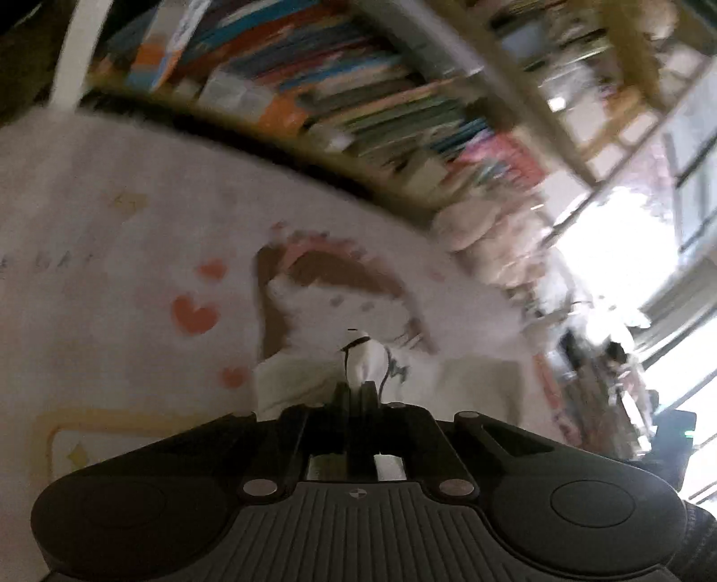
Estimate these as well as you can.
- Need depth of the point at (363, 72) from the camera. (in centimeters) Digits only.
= 40.1
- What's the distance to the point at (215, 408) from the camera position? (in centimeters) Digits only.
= 17.9
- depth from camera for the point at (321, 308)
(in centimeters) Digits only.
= 29.0
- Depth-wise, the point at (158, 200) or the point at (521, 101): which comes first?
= point at (158, 200)
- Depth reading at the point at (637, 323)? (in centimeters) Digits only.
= 202.0
